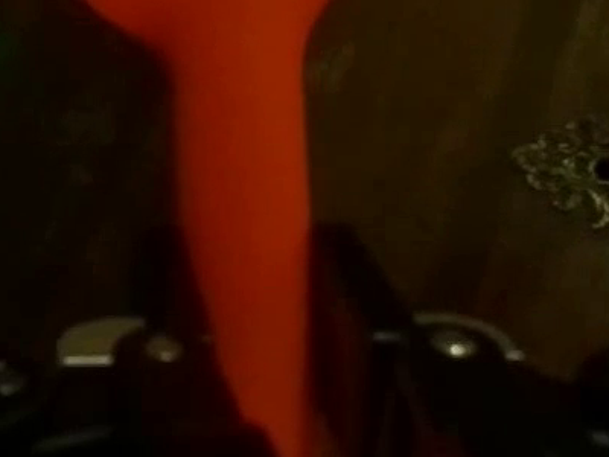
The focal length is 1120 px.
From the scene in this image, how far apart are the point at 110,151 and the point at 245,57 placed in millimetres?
242

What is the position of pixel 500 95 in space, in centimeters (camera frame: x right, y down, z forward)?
(6.0, -4.3, 37.7)

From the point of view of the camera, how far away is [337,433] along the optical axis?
6.21 inches

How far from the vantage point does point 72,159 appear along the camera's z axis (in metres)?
0.405

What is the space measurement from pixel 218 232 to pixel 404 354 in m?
0.039

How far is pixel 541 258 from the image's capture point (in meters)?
0.360

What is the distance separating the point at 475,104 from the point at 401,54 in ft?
0.100

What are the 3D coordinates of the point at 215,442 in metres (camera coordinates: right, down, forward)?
(-0.008, 0.020, 0.105)

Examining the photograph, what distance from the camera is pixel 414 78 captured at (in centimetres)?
38.5

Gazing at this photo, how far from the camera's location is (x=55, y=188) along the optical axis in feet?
1.323

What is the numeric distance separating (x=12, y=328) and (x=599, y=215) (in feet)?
0.639

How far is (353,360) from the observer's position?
0.149 meters

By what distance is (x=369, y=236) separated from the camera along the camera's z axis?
372 mm

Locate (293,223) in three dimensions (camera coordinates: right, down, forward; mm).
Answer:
(-2, -1, 167)

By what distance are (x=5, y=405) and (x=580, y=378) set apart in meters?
0.065

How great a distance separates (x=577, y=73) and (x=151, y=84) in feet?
0.466

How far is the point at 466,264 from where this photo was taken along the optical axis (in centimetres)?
36.4

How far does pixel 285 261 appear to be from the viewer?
165 mm
